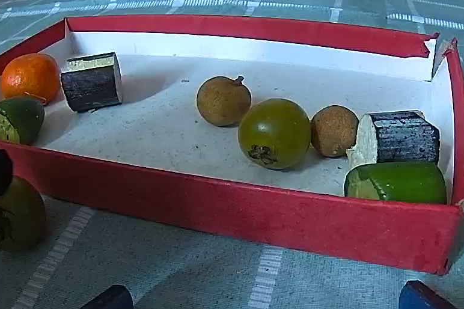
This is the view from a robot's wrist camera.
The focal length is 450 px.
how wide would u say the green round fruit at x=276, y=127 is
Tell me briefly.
3.4 centimeters, roughly.
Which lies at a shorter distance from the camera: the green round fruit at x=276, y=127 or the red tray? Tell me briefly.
The red tray.
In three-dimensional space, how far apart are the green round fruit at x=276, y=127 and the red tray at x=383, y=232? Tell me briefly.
Just about 7.4 centimeters.
